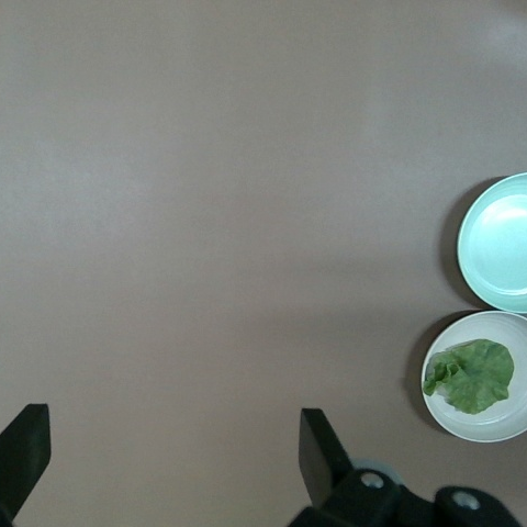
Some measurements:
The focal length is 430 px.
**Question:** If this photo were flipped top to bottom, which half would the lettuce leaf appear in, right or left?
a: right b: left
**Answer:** a: right

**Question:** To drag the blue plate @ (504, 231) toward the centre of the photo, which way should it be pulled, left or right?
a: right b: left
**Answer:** b: left

